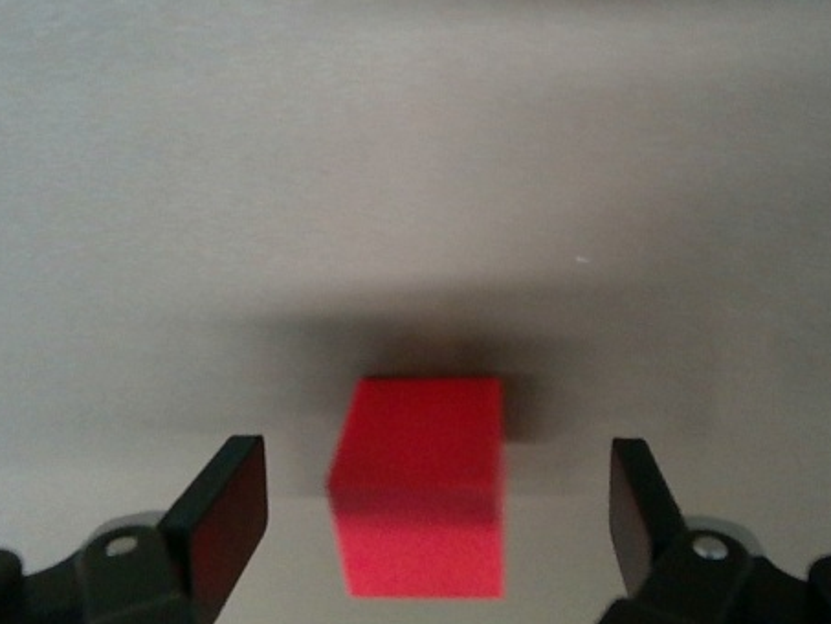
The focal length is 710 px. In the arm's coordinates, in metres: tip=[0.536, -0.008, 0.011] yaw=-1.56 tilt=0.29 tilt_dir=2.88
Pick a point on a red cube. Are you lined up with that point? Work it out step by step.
Red cube: at (417, 478)
Going straight down, the gripper lands at: (438, 493)
Gap right in the image ≈ -0.001 m
Gap up in the image ≈ 0.017 m
Image right, in the arm's axes = (cos(yaw), sin(yaw)) = (cos(-1.56), sin(-1.56)) = (0.011, -1.000)
Image up, in the arm's axes = (-sin(yaw), cos(yaw)) = (1.000, 0.011)
Move = gap right × image right + gap up × image up = -0.001 × (0.011, -1.000) + 0.017 × (1.000, 0.011) = (0.017, 0.001) m
Target = tip + move = (0.536, -0.008) + (0.017, 0.001) = (0.553, -0.007) m
Length of the move = √(0.017² + 0.001²) = 0.017 m
Lined up (within 0.02 m)? 0.017 < 0.02, so yes
